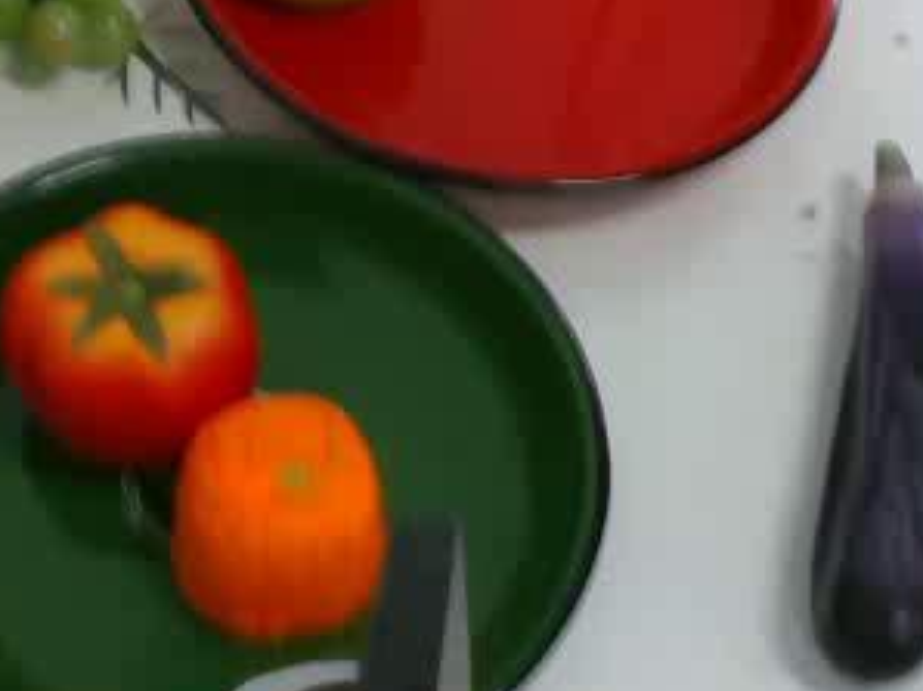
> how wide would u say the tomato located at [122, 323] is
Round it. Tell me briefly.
The real-world width of the tomato located at [122, 323] is close to 7 centimeters.
